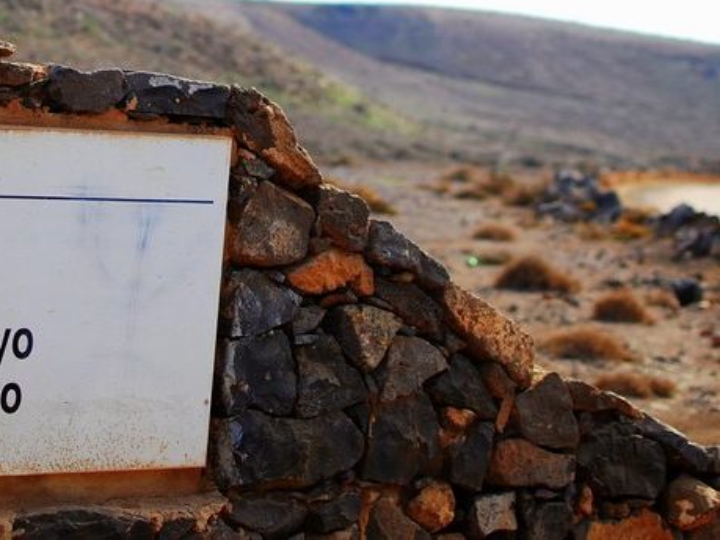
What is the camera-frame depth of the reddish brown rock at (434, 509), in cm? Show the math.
Edges: (430, 480), (430, 532)
Real size across the view ~ 22.0 cm
Size in pixels = 532 - 480 = 52 px
Focal length ~ 1450 px
Distance from the camera = focal length * real size / size in pixels = 1450 * 22.0 / 52 = 613.5 cm
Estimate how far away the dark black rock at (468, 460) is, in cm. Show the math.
Edges: (478, 422), (463, 488)
Real size across the view ~ 29.5 cm
Size in pixels = sqrt((478 - 463)**2 + (488 - 422)**2) = 68 px
Distance from the camera = focal length * real size / size in pixels = 1450 * 29.5 / 68 = 629.0 cm
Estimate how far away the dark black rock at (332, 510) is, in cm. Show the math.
Edges: (309, 523), (361, 504)
Real size across the view ~ 22.9 cm
Size in pixels = sqrt((361 - 309)**2 + (523 - 504)**2) = 55 px
Distance from the camera = focal length * real size / size in pixels = 1450 * 22.9 / 55 = 603.7 cm
